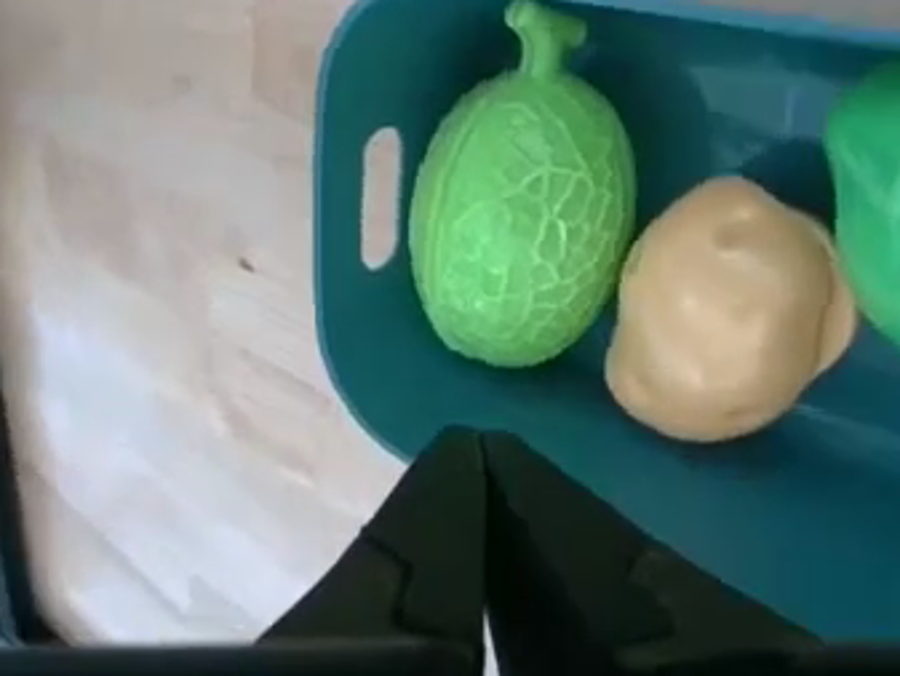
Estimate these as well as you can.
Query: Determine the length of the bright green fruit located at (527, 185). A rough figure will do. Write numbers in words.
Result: seventy-two millimetres
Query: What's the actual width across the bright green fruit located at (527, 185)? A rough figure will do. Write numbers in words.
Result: forty-three millimetres
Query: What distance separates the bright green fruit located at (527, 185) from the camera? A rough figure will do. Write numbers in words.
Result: one hundred sixty-nine millimetres
